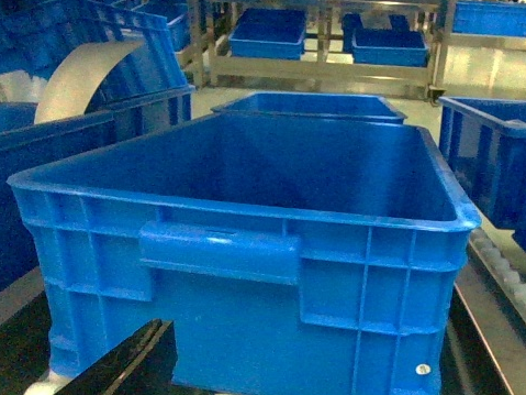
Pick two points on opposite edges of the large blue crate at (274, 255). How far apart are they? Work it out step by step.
True size ≈ 30.7 cm
Edge pixels: (22, 214), (451, 285)
Size in the image = √((451 − 22)² + (285 − 214)²) = 435 px
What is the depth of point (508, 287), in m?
0.578
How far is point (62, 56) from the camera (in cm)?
70.7
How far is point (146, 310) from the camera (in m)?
0.331
